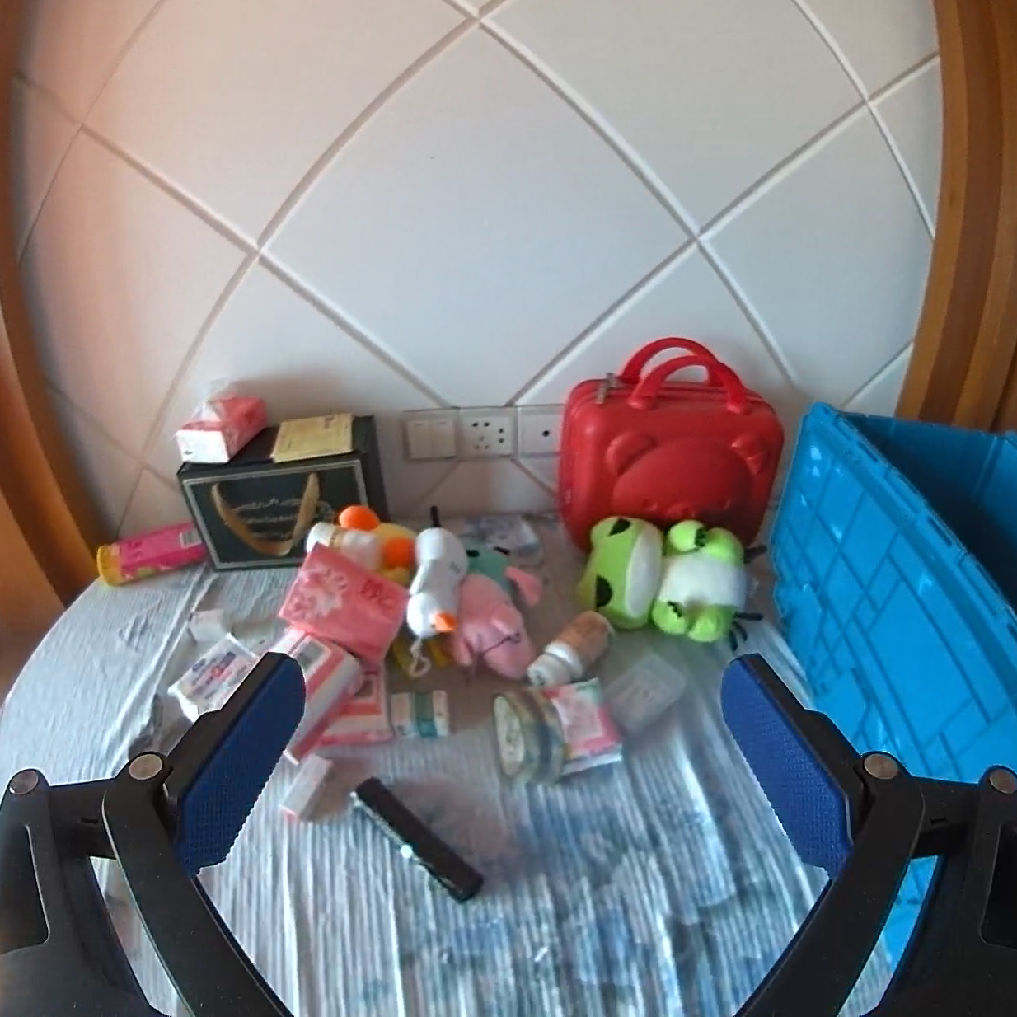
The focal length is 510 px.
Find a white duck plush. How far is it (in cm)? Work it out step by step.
Position in the image: (434, 581)
Edge pixels: (430, 638), (445, 529)
Size in pixels = sqrt((445 - 430)^2 + (638 - 529)^2) = 110 px
Actual size: about 11.7 cm
Distance = focal length * actual size / size in pixels = 510 * 11.7 / 110 = 54.2 cm
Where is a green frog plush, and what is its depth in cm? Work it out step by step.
Position in the image: (657, 576)
Edge pixels: (657, 627), (674, 526)
Size in pixels = sqrt((674 - 657)^2 + (627 - 526)^2) = 102 px
Actual size: about 12.7 cm
Distance = focal length * actual size / size in pixels = 510 * 12.7 / 102 = 63.5 cm
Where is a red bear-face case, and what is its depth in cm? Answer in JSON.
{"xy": [669, 456], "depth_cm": 60.9}
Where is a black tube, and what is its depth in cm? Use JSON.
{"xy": [418, 828], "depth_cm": 39.1}
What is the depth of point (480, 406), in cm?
73.3
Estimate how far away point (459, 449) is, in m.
0.76
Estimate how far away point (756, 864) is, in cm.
36.3
